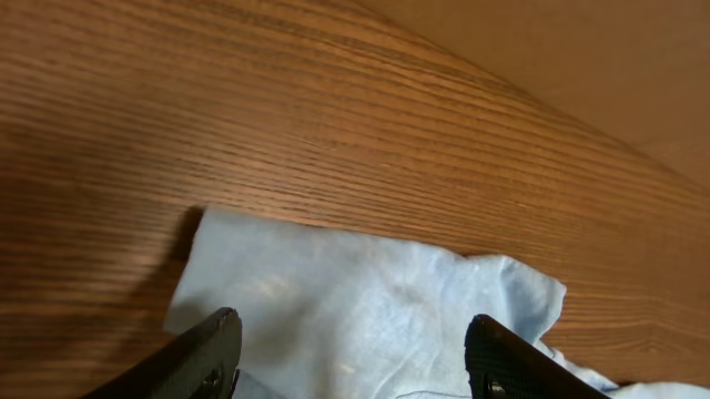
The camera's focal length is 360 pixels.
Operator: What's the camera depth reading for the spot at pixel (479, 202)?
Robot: Approx. 22.5 cm
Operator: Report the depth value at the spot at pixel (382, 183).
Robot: Approx. 19.0 cm
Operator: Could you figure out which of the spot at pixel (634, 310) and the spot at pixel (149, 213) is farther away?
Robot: The spot at pixel (634, 310)
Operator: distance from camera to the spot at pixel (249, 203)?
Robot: Approx. 15.4 cm
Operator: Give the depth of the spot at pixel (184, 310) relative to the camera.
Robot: Approx. 13.6 cm
